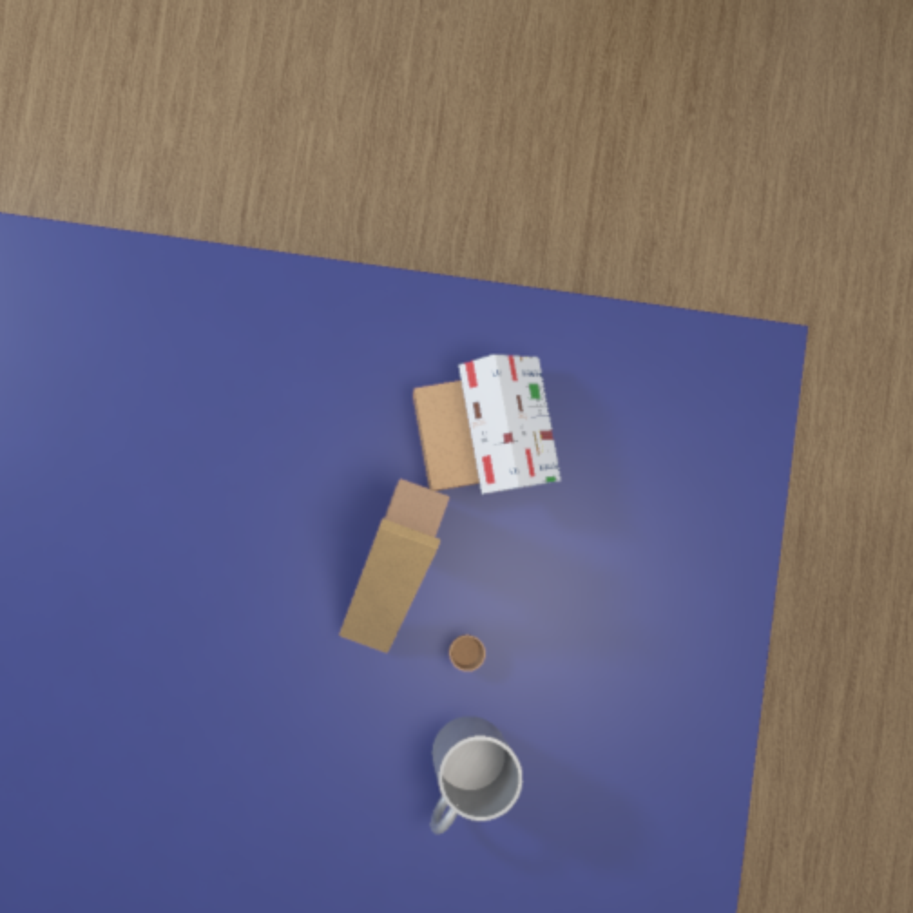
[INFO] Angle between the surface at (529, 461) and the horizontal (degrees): 49°
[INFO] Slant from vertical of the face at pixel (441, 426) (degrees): 90°
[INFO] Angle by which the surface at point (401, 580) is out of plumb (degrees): 36°
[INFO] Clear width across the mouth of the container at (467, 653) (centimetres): 3 cm
